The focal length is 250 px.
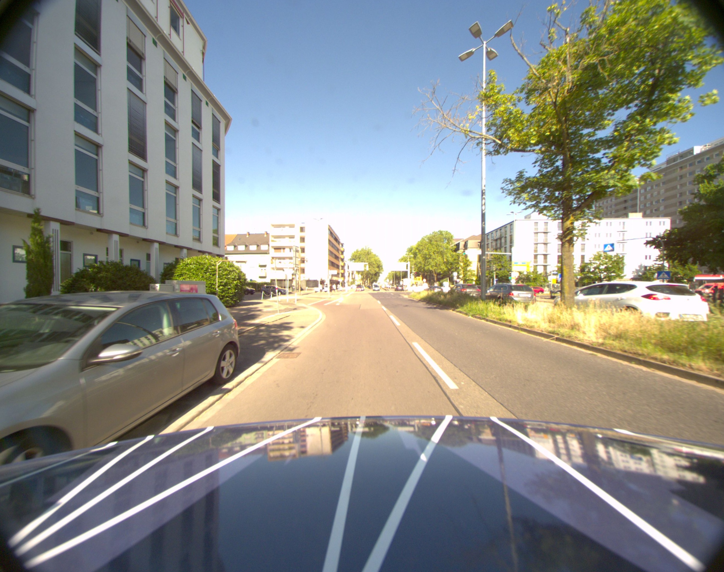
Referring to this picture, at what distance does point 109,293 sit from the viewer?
841cm

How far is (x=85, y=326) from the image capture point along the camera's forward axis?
2436 mm

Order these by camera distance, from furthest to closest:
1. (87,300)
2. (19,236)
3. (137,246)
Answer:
(137,246)
(19,236)
(87,300)

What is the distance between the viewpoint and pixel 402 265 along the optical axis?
6166 centimetres

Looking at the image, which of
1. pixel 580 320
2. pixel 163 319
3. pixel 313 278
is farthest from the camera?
pixel 313 278

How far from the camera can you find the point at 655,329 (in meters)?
5.51

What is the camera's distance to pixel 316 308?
18.9 meters

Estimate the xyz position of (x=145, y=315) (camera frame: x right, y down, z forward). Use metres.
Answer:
(-2.42, 0.29, 2.83)

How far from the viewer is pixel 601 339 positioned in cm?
602

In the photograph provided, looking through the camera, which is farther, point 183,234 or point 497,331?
point 183,234

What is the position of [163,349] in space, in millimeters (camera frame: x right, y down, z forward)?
(-2269, 689, 2887)

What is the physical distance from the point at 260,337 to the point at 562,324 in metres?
9.09

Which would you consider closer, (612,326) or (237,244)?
(612,326)

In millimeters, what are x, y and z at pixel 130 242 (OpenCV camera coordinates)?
(-13187, -2596, 14390)

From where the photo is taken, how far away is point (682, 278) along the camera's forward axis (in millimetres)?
55697

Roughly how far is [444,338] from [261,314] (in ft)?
33.5

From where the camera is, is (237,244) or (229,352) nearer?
(229,352)

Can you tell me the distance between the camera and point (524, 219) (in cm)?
6446

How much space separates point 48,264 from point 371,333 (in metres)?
9.86

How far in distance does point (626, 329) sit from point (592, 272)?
7277 cm

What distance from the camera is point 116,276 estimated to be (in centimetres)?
875

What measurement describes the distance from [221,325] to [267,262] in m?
67.6

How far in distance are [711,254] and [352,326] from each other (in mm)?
39086
